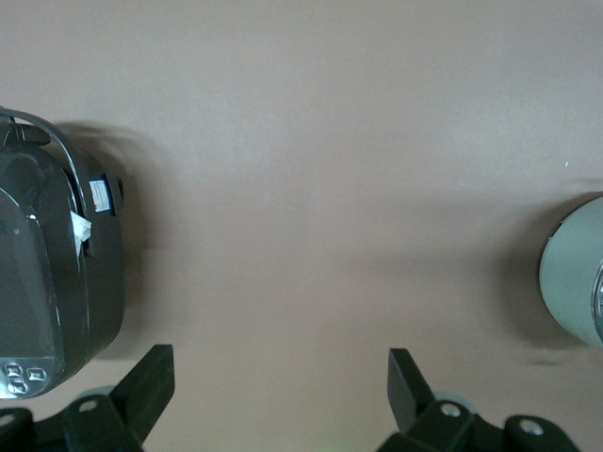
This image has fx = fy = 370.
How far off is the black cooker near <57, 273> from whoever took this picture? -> About 45.0 cm.
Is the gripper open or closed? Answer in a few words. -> It is open.
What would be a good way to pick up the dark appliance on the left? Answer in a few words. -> Lift it by its handle.
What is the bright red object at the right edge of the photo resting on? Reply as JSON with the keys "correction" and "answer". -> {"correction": "The object at the right edge is pale green, not bright red.", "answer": "a plain, light-coloured surface"}
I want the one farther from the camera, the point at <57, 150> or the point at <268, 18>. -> The farther one is the point at <268, 18>.
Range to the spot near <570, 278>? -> Depth: 51.0 cm.
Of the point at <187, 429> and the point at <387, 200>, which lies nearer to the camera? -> The point at <387, 200>, it seems.
